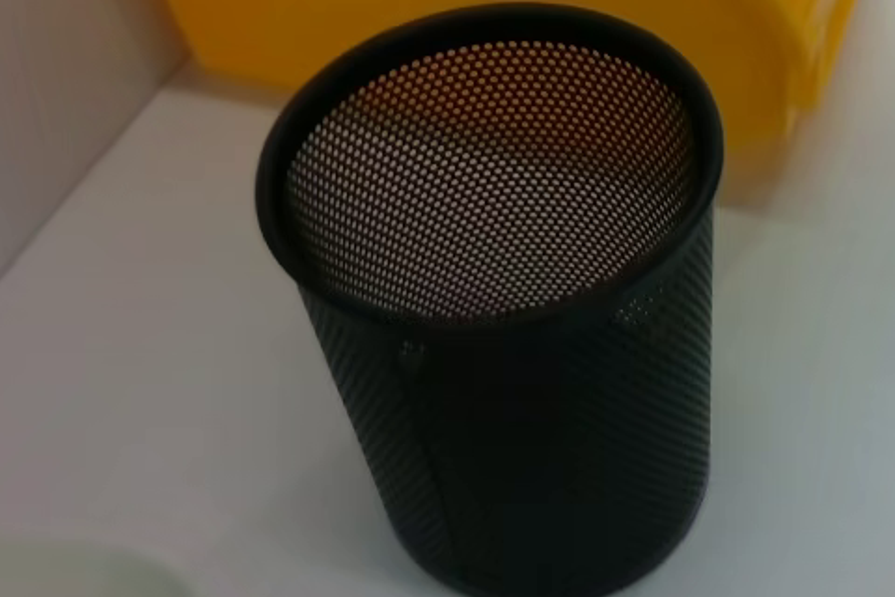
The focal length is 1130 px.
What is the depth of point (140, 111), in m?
0.384
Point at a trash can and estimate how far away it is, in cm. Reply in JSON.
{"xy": [485, 189], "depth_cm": 25.9}
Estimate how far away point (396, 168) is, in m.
0.244
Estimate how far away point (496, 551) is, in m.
0.233
